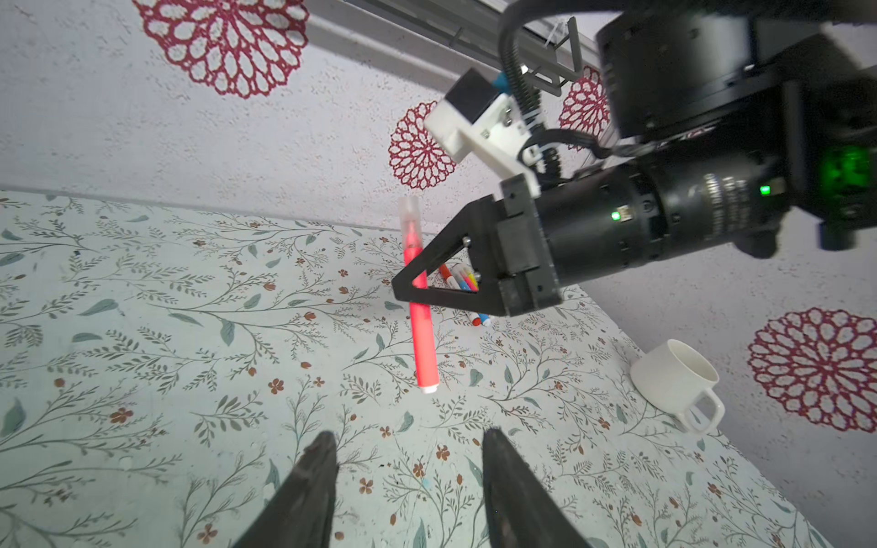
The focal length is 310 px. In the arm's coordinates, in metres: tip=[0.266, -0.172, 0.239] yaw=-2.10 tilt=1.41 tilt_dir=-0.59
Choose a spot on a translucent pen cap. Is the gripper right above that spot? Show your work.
Translucent pen cap: pixel (409, 233)
Going straight down, the gripper lands: below the image
Error right in the image ≈ 0.007 m
Error up in the image ≈ 0.153 m
Image right, in the arm's axes = (cos(yaw), sin(yaw)) = (cos(-2.10), sin(-2.10)) = (-0.505, -0.863)
Image up, in the arm's axes = (-sin(yaw), cos(yaw)) = (0.863, -0.505)
Move = error right × image right + error up × image up = 0.007 × (-0.505, -0.863) + 0.153 × (0.863, -0.505) = (0.129, -0.083) m
Target = tip + move = (0.266, -0.172) + (0.129, -0.083) = (0.395, -0.255) m
Length of the move = √(0.129² + (-0.083)²) = 0.153 m
Lined up (within 0.02 m)? 0.153 ≥ 0.02, so no
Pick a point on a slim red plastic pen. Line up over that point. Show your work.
Slim red plastic pen: pixel (421, 316)
Going straight down, the gripper lands: below the image
Error right in the image ≈ 0.027 m
Error up in the image ≈ 0.112 m
Image right, in the arm's axes = (cos(yaw), sin(yaw)) = (cos(-2.10), sin(-2.10)) = (-0.505, -0.863)
Image up, in the arm's axes = (-sin(yaw), cos(yaw)) = (0.863, -0.505)
Move = error right × image right + error up × image up = 0.027 × (-0.505, -0.863) + 0.112 × (0.863, -0.505) = (0.083, -0.080) m
Target = tip + move = (0.266, -0.172) + (0.083, -0.080) = (0.349, -0.252) m
Length of the move = √(0.083² + (-0.080)²) = 0.115 m
Lined up before moving (within 0.02 m)? 0.115 ≥ 0.02, so no
